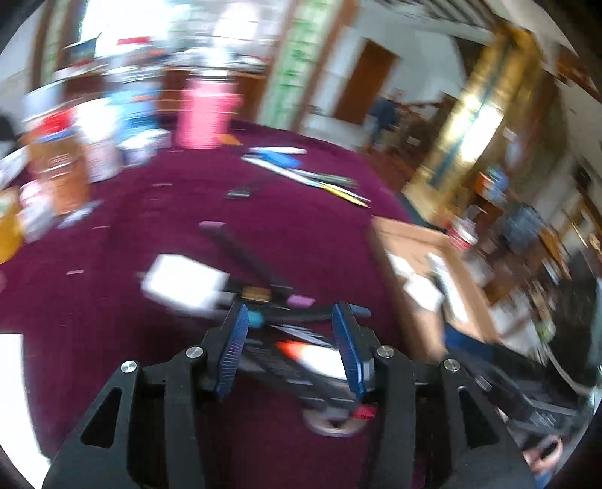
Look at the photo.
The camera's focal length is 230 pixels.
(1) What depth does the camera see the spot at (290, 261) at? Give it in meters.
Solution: 0.295
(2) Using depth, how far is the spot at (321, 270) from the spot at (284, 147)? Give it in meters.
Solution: 0.352
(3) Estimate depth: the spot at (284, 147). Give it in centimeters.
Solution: 52.1
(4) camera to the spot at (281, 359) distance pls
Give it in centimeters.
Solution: 18.0
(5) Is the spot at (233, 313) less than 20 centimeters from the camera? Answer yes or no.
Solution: Yes.
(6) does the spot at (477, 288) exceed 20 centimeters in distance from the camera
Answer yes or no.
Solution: Yes.
